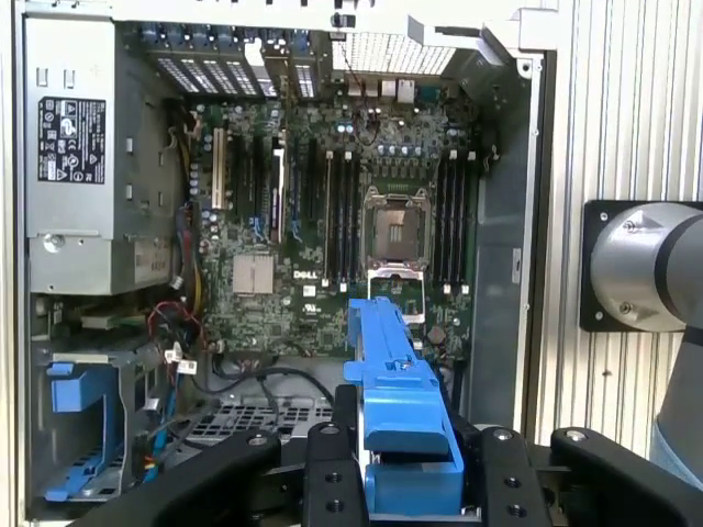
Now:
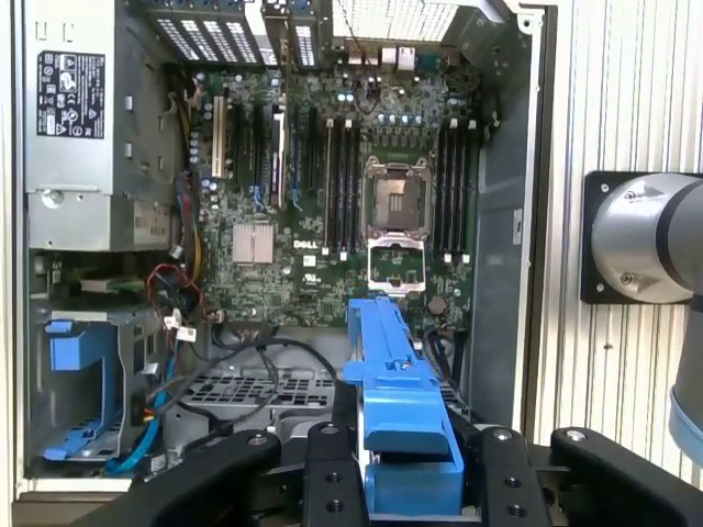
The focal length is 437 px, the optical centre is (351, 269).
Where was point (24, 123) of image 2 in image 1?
[25, 169]
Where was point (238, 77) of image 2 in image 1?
[238, 108]
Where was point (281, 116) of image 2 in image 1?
[281, 152]
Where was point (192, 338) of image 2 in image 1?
[193, 371]
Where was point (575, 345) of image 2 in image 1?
[573, 372]
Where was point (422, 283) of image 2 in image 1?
[421, 315]
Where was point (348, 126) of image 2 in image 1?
[348, 158]
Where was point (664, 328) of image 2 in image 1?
[662, 356]
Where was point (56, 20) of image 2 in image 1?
[57, 66]
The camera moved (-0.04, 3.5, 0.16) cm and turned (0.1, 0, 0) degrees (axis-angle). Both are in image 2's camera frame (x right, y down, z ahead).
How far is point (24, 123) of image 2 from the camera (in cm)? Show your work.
Same point in image 1: (25, 169)
Lens distortion: small
Corrected for the turn = (25, 169) rotated by (-0.1, 0, 0) degrees = (25, 170)
Parallax in y = 170 − 123 = 47 px
Pixels from centre = 170 − 269 = -99 px
Depth = (focal length × move down − pixels from centre × move ahead) ÷ parallax = (437 × 3.5 − (-99) × 0.16) ÷ 47 = (1529.5 − (-15.84)) ÷ 47 = 1545.34 ÷ 47 = 32.9 cm
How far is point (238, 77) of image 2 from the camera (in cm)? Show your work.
Same point in image 1: (238, 108)
Lens distortion: small
Corrected for the turn = (238, 108) rotated by (-0.1, 0, 0) degrees = (238, 109)
Parallax in y = 109 − 77 = 32 px
Pixels from centre = 109 − 269 = -160 px
Depth = (focal length × move down − pixels from centre × move ahead) ÷ parallax = (437 × 3.5 − (-160) × 0.16) ÷ 32 = (1529.5 − (-25.6)) ÷ 32 = 1555.1 ÷ 32 = 48.6 cm
